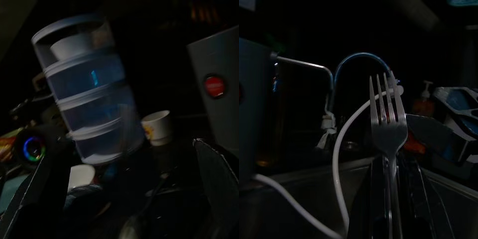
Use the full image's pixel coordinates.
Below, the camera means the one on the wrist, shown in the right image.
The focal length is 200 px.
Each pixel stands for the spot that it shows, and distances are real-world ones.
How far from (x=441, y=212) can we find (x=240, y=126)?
34.1cm

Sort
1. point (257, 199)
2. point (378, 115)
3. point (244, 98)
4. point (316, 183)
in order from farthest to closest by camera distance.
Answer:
point (316, 183) → point (257, 199) → point (244, 98) → point (378, 115)

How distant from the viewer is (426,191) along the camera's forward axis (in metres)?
0.074

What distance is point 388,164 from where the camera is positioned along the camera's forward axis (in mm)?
95

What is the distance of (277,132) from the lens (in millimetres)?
441

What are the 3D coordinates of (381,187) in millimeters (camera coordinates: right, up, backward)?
(9, -26, -79)

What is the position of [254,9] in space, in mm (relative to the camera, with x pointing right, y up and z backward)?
(-203, 217, -416)

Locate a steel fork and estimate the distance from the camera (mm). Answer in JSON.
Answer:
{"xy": [387, 120], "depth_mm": 124}

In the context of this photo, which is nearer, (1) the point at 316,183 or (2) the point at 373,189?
(2) the point at 373,189

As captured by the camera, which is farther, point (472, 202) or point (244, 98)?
point (472, 202)

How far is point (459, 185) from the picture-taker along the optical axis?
55.7 centimetres

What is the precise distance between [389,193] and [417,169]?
0.017m

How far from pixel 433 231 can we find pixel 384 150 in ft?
0.163

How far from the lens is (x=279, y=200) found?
421mm

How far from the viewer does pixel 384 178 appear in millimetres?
83

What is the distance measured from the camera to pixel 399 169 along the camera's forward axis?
8.8cm

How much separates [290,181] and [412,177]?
416 millimetres

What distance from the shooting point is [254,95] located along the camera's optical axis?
0.337 metres
